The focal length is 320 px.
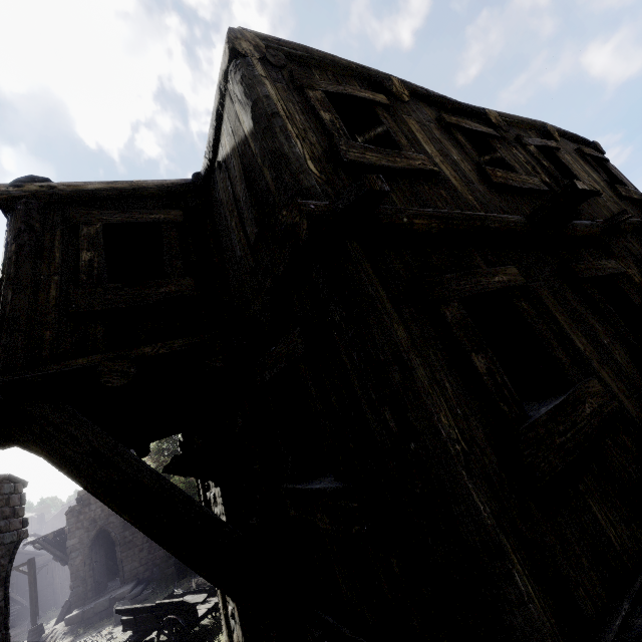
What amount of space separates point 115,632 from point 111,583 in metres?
13.3

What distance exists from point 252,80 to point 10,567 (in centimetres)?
1709

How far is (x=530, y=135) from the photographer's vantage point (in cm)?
619

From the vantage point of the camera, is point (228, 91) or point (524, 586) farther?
point (228, 91)

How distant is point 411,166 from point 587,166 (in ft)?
19.4

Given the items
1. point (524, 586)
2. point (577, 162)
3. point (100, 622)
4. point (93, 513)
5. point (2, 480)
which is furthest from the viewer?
point (93, 513)

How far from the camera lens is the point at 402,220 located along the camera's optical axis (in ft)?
8.24

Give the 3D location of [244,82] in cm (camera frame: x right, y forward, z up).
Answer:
(-74, 311, 231)

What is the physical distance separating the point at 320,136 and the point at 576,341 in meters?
3.01

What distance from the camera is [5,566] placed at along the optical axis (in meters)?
11.2

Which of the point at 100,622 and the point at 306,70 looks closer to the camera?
the point at 306,70

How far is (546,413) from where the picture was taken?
82.5 inches

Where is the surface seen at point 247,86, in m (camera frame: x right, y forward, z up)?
(-0.71, 3.07, 2.24)

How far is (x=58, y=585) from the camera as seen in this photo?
35438mm

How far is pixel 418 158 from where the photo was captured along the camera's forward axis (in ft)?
11.4

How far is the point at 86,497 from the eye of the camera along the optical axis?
76.1 feet

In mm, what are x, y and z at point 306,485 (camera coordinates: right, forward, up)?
(-125, 2762, -1411)

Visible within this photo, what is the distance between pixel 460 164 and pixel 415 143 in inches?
27.1

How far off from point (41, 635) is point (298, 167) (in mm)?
30351

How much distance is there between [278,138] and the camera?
2678mm

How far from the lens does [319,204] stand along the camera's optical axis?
213 centimetres

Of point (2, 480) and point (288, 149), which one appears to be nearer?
point (288, 149)

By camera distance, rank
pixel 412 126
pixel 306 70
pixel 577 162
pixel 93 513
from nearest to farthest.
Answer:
pixel 306 70, pixel 412 126, pixel 577 162, pixel 93 513
